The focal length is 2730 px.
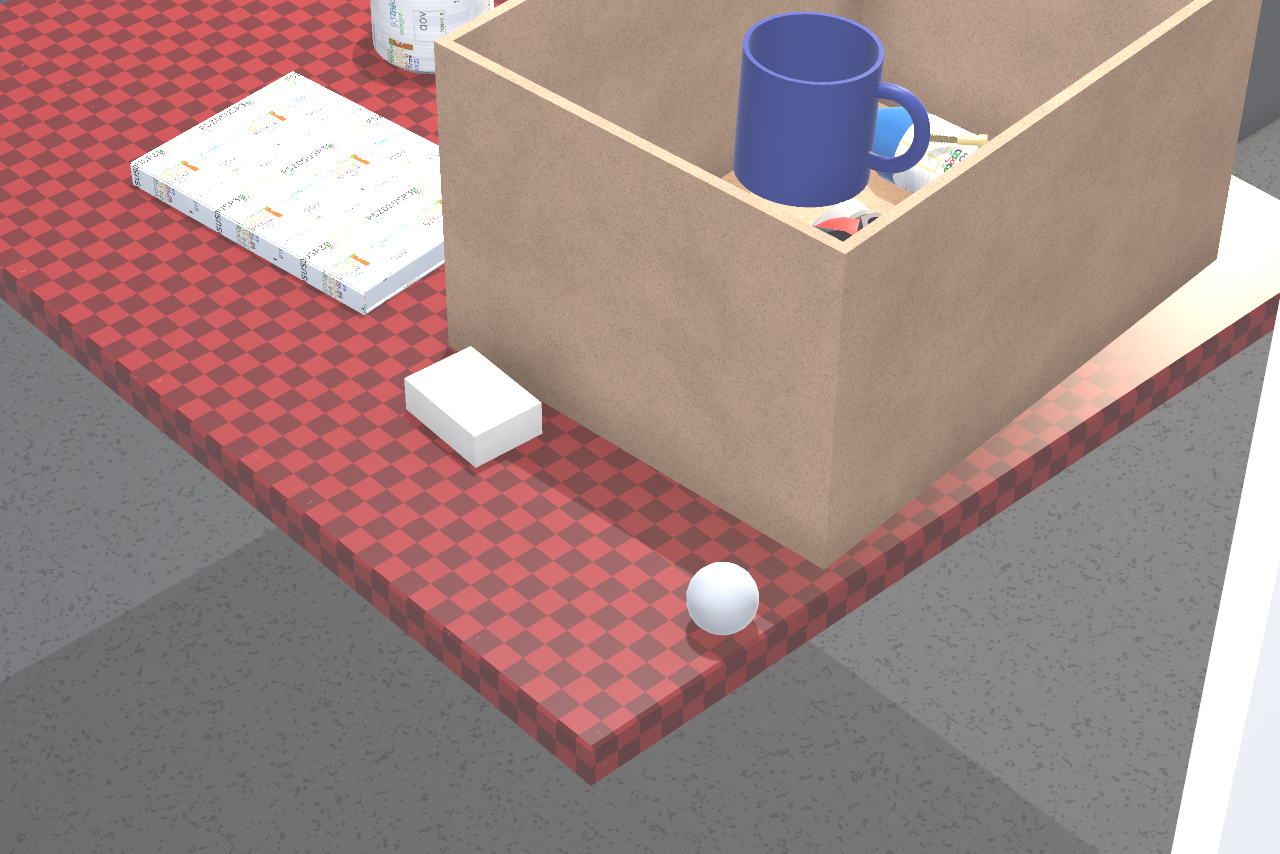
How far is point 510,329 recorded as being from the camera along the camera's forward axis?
1636 mm

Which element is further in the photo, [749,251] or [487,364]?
[487,364]

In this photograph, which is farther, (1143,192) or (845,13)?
(845,13)

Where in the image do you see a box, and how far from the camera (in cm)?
[473,406], 160.6 cm

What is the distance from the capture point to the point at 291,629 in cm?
252.3

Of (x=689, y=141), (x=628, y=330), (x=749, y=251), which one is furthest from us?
(x=689, y=141)

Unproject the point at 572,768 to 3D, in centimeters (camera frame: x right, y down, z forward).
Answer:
(-3.6, 18.2, 145.5)

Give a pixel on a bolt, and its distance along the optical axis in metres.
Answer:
(961, 139), 1.760 metres

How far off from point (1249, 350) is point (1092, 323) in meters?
1.241

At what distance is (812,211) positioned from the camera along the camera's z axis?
179.8cm

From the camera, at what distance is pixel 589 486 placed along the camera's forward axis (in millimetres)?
1590

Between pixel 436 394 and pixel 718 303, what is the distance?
0.212 meters

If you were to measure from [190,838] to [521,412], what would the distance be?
0.867m

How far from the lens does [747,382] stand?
1503 millimetres

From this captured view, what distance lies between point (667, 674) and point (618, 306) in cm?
21.8

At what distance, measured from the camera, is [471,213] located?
5.268ft

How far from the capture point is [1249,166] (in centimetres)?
311.0

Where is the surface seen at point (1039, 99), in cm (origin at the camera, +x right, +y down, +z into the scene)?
(26.2, -21.5, 179.4)

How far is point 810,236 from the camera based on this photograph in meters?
1.408
